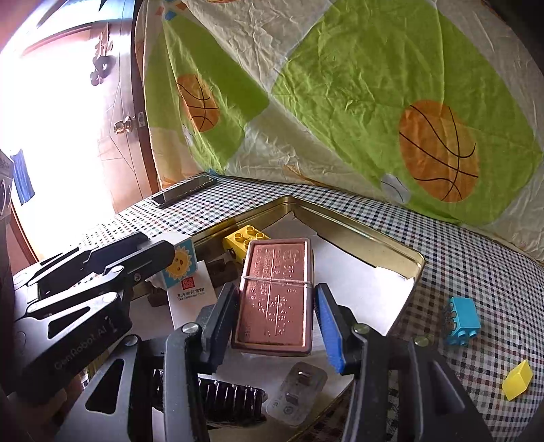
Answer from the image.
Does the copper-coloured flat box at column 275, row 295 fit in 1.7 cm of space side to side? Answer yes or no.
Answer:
No
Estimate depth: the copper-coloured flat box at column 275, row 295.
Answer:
11.2 cm
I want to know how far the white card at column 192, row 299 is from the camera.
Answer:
15.4 cm
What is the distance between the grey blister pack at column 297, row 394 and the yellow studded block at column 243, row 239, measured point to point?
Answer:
15.7 cm
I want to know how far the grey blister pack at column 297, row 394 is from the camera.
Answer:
8.6 cm
